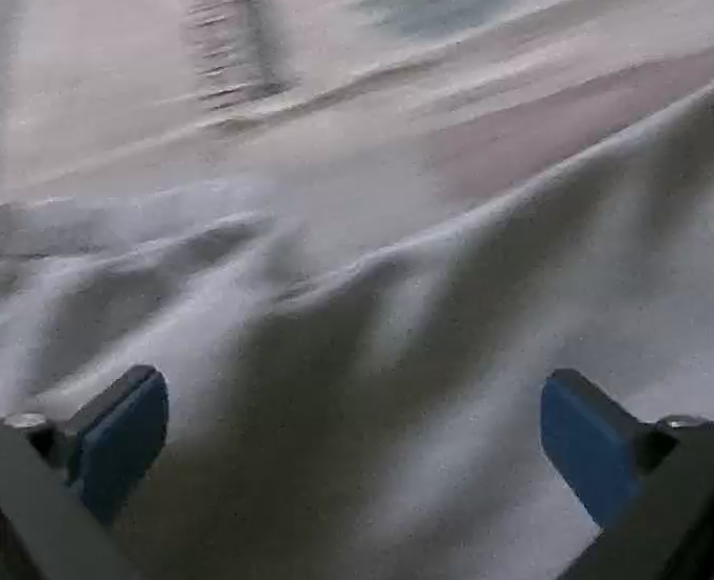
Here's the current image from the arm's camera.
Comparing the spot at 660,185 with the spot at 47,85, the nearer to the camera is the spot at 660,185.
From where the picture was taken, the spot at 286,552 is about 20.8 centimeters away.
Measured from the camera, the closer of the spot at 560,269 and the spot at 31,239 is the spot at 560,269.
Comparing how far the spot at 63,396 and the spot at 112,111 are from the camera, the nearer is the spot at 63,396.
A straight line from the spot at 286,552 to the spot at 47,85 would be 25.1 centimeters long.
